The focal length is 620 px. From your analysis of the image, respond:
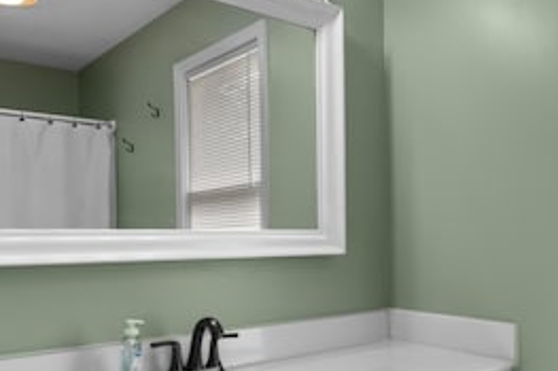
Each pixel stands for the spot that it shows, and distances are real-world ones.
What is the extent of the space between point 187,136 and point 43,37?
0.41 m

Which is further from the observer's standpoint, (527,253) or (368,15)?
(368,15)

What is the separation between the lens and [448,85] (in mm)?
2049

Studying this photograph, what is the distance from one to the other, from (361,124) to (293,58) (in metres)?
0.35

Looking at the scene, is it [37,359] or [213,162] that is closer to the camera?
[37,359]

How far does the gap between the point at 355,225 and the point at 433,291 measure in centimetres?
36

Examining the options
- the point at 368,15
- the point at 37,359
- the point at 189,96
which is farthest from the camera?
the point at 368,15

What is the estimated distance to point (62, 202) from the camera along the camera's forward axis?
167 centimetres

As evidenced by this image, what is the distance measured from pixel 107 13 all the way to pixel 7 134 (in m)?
0.41

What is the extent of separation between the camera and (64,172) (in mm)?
1683

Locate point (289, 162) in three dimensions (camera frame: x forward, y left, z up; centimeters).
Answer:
(204, -5, 7)

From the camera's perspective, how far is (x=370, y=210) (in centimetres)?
223

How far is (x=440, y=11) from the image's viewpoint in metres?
2.09

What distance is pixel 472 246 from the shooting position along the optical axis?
75.8 inches

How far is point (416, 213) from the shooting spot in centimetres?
215

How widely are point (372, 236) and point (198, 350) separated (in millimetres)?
787

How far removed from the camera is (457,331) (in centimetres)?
195

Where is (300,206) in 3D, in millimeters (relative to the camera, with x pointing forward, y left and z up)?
(2045, -82, -73)

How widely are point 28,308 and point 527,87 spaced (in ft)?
4.83

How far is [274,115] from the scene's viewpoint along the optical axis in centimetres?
203

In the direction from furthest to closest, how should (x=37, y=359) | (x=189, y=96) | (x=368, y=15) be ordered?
(x=368, y=15) > (x=189, y=96) > (x=37, y=359)

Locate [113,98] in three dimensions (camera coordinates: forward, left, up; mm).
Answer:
(1766, 411, 221)
